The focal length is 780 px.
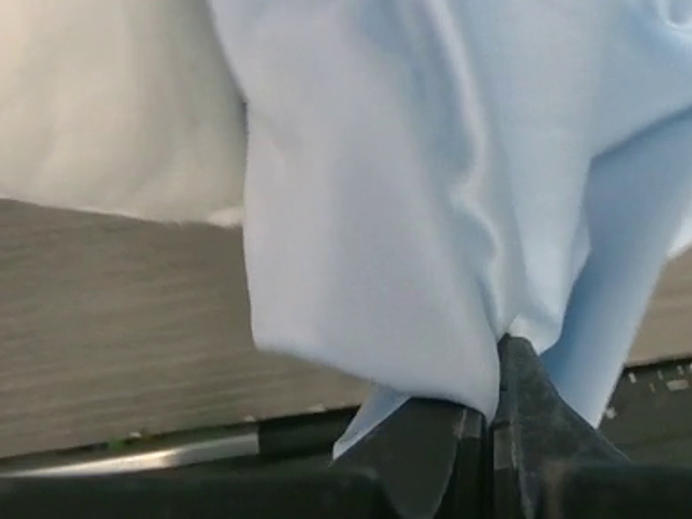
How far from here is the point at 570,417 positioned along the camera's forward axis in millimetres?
95

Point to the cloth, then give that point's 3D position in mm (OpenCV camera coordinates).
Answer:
(460, 83), at (26, -40, 175)

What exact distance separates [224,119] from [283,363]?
0.515 feet

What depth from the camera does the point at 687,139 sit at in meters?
0.211

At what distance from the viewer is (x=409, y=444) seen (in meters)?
0.089

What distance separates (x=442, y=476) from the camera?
7.8 cm

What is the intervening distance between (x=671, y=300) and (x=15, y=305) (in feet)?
0.975

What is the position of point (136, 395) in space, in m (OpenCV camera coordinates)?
(-0.093, 0.062, 0.379)

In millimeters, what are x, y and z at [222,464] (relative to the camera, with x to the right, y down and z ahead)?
(-56, 96, 385)

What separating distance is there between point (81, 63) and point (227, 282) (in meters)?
0.162

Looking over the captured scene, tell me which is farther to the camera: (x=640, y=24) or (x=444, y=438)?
(x=640, y=24)

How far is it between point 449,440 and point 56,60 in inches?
6.30

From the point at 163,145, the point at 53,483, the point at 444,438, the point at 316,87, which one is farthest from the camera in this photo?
the point at 163,145

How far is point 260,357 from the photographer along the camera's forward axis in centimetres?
37.2

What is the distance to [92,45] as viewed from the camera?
0.211 meters

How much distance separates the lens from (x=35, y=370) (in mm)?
375

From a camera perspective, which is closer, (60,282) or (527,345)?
(527,345)

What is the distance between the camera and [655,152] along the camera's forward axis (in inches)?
8.35
